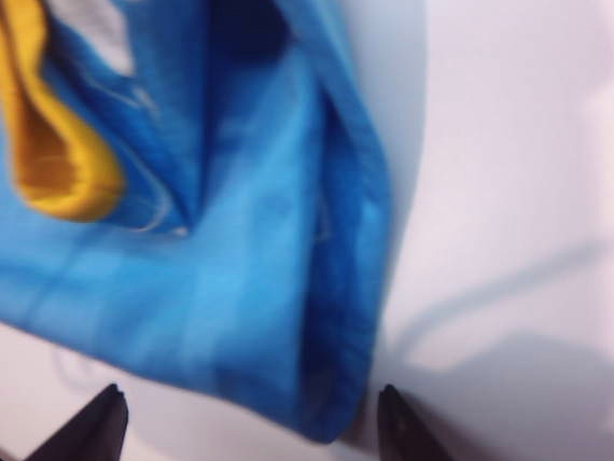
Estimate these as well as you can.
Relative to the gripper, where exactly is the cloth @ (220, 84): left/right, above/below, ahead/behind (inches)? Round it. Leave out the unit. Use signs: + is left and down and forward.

0, -2, 2

